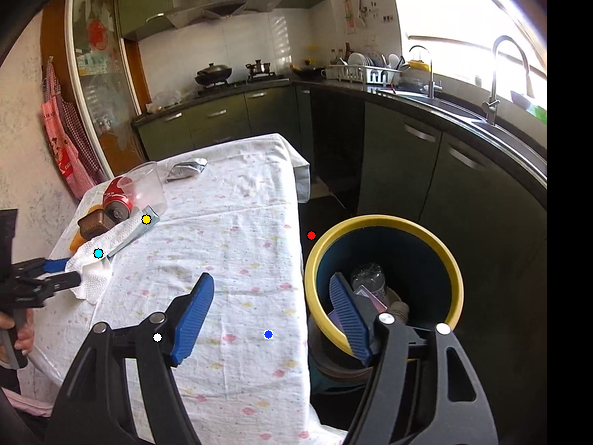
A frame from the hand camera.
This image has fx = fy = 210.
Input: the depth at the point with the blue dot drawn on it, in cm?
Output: approximately 16.6 centimetres
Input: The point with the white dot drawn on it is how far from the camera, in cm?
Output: approximately 6.2 centimetres
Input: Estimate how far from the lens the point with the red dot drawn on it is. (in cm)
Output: approximately 116.5 centimetres
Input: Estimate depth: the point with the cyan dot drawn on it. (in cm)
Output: approximately 22.3 centimetres
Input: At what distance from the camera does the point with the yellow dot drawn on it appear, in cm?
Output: approximately 28.5 centimetres
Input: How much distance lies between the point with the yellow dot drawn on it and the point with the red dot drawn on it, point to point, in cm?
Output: approximately 97.9 centimetres
